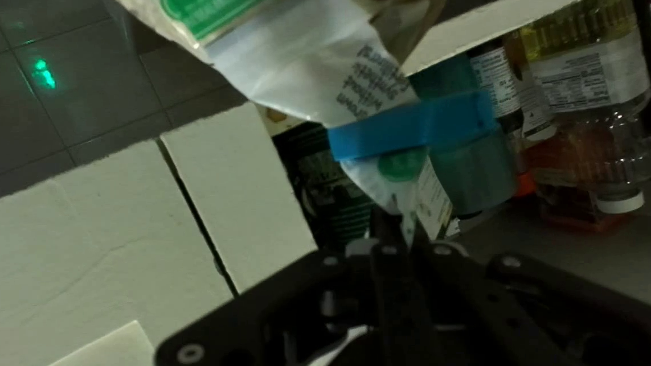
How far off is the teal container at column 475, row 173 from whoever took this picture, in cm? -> 37.2 cm
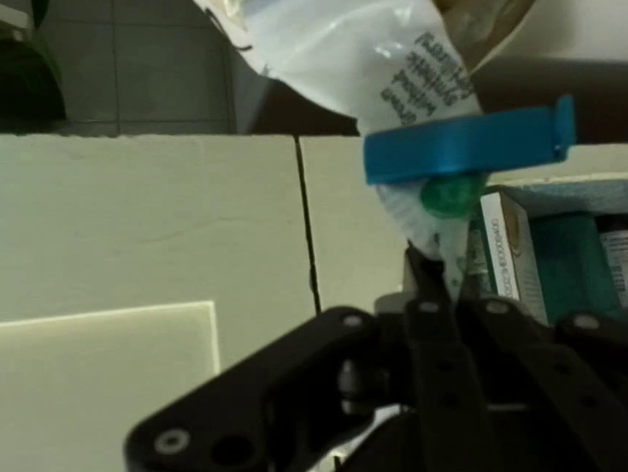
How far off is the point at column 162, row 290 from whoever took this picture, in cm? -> 21.4 cm
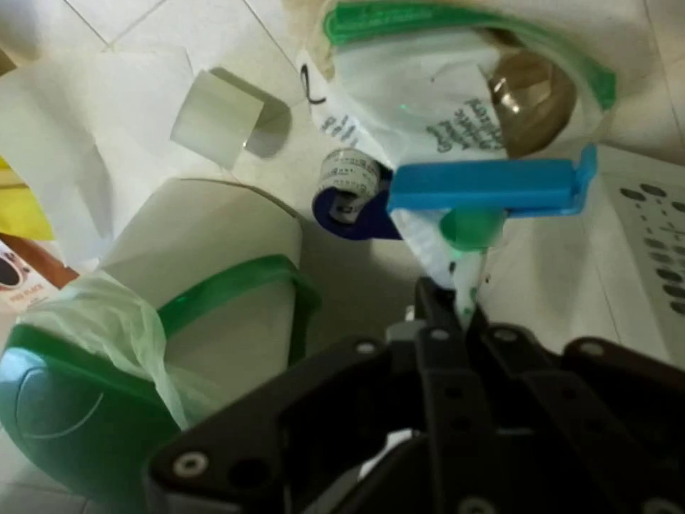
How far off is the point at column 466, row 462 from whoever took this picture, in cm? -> 7.7 cm
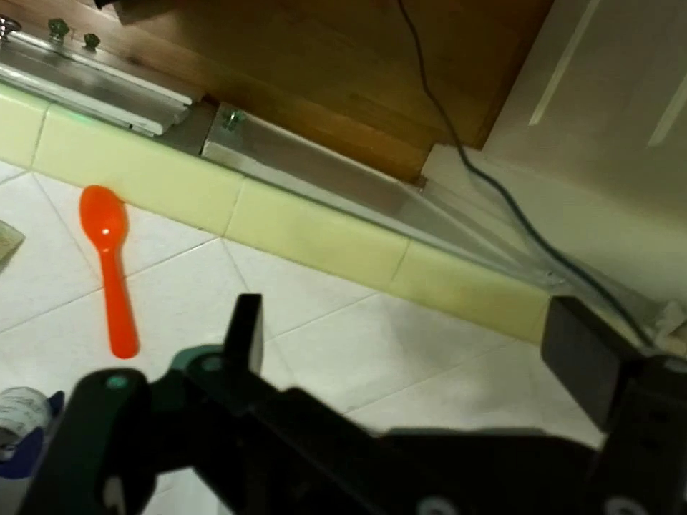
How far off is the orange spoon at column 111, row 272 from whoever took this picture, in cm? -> 42.1 cm
